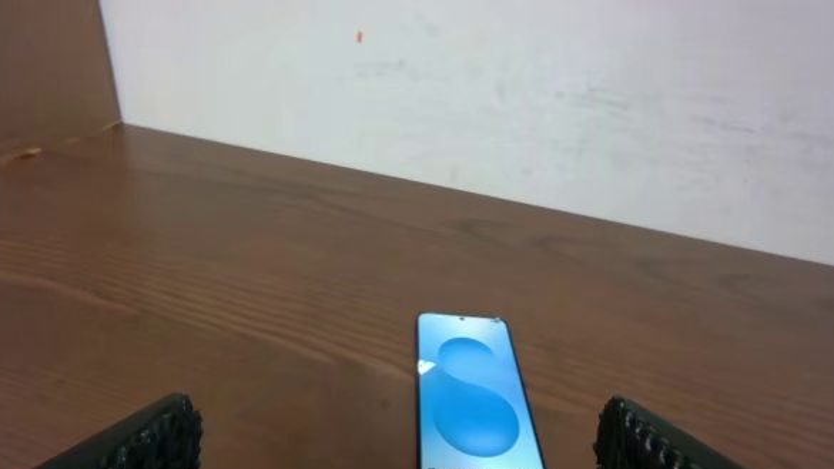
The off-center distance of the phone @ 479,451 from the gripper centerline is 1.8 inches right.
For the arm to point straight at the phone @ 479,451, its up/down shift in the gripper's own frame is 5.9 inches down.
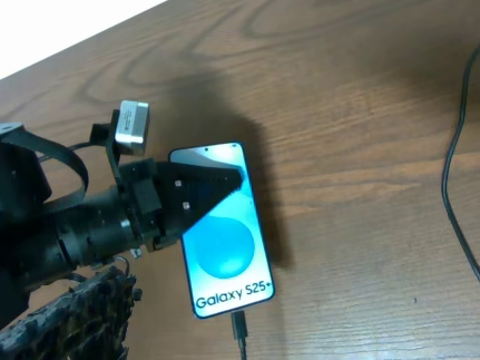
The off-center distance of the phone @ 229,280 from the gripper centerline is 2.3 inches left.
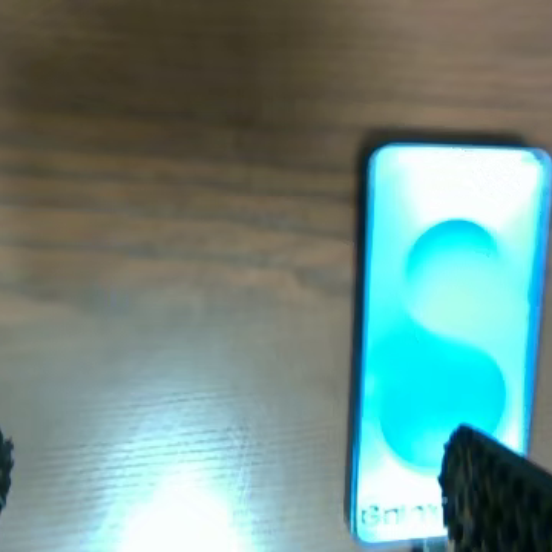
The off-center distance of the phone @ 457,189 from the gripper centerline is 3.4 inches right.
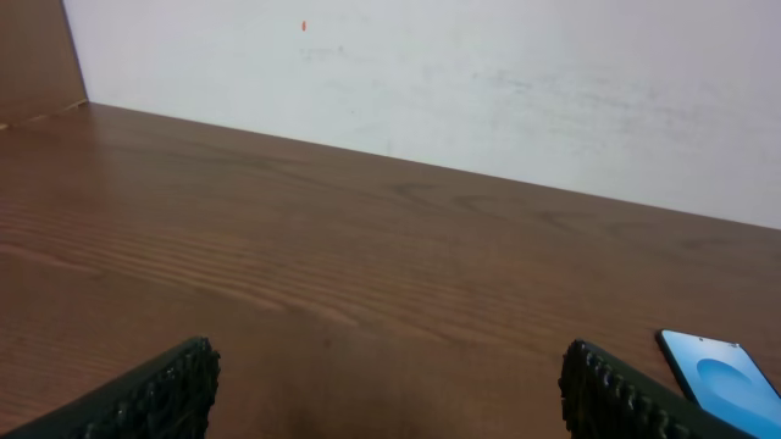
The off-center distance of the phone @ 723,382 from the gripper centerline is 10.4 inches right.
